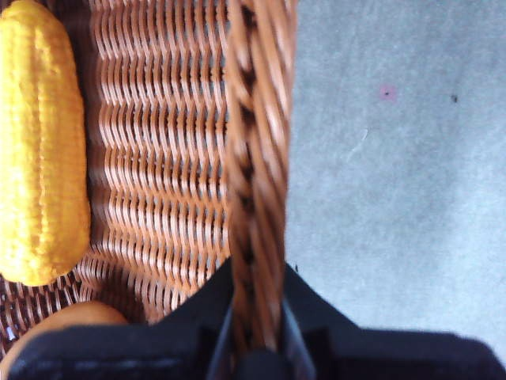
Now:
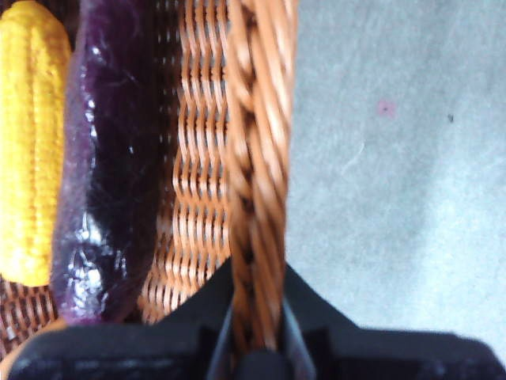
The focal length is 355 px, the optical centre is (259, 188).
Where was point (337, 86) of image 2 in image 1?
[338, 74]
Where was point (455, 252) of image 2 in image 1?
[467, 236]
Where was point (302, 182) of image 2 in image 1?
[308, 171]
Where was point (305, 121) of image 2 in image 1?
[308, 111]
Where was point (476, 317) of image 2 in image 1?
[492, 302]
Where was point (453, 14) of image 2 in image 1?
out of view
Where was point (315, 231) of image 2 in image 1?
[324, 219]
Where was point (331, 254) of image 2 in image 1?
[341, 241]
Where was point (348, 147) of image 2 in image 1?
[351, 134]
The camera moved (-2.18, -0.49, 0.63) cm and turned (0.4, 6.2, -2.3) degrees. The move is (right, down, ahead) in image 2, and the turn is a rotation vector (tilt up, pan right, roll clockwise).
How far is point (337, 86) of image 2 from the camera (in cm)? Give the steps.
Match in image 1: (338, 74)
Lens distortion: small
Corrected for the turn = (338, 74) rotated by (-0.4, -6.2, 2.3) degrees = (303, 81)
Shift in x = 303 - 337 = -34 px
Pixels from centre = 303 - 259 = 44 px
Depth = (focal length * move right - pixels from centre * move ahead) / shift = (355 * (-2.18) - 44 * 0.63) / (-34) = (-773.9 - 27.72) / (-34) = -801.62 / (-34) = 23.6 cm
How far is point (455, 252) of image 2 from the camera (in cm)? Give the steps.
Match in image 1: (467, 236)
Lens distortion: small
Corrected for the turn = (467, 236) rotated by (-0.4, -6.2, 2.3) degrees = (417, 243)
Shift in x = 417 - 455 = -38 px
Pixels from centre = 417 - 259 = 158 px
Depth = (focal length * move right - pixels from centre * move ahead) / shift = (355 * (-2.18) - 158 * 0.63) / (-38) = (-773.9 - 99.54) / (-38) = -873.44 / (-38) = 23.0 cm
